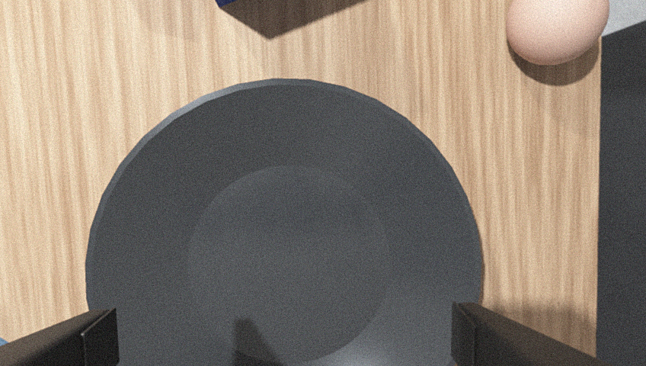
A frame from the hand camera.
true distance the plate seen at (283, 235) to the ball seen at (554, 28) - 15.8 cm
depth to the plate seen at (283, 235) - 20.7 cm
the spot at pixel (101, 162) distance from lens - 20.1 cm
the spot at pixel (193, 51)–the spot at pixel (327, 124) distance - 7.8 cm
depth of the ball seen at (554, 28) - 17.5 cm
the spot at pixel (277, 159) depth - 20.2 cm
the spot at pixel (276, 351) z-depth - 21.2 cm
